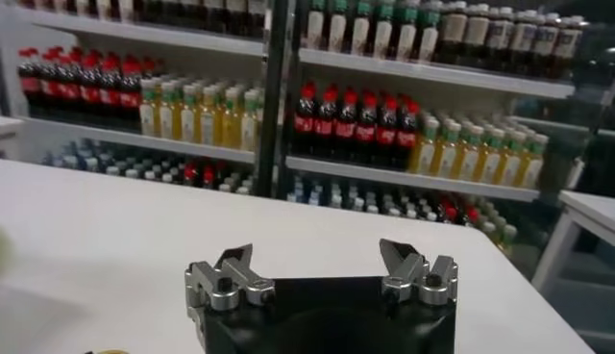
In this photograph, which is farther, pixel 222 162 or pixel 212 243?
pixel 222 162

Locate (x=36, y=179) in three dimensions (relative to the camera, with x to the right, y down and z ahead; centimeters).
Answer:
(-50.0, -0.3, 57.5)

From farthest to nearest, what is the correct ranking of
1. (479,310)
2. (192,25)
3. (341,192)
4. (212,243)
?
(341,192) > (192,25) > (212,243) > (479,310)

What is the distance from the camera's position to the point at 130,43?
4.342ft

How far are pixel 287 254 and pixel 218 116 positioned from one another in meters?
0.776

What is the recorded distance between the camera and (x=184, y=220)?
1.686 feet

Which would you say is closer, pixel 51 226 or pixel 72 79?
pixel 51 226

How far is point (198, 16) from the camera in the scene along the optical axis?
1.031 metres

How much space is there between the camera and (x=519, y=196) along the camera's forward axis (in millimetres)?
1084

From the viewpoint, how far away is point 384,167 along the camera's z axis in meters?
1.112

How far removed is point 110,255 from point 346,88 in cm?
107.1

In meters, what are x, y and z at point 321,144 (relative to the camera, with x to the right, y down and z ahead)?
(0.037, -0.126, 1.114)

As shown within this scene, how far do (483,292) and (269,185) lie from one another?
735 millimetres

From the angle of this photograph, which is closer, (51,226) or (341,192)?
(51,226)

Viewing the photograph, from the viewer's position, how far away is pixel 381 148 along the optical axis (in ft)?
3.615

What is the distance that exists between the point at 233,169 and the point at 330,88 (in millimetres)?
520

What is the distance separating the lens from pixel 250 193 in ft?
3.903

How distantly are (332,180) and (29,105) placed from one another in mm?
1143

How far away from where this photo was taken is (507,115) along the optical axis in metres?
1.307

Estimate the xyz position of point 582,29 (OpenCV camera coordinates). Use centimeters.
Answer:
(81.9, -45.6, 95.4)

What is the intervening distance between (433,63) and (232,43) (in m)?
0.654

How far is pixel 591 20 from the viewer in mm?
1023

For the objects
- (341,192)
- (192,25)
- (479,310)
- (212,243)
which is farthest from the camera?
(341,192)
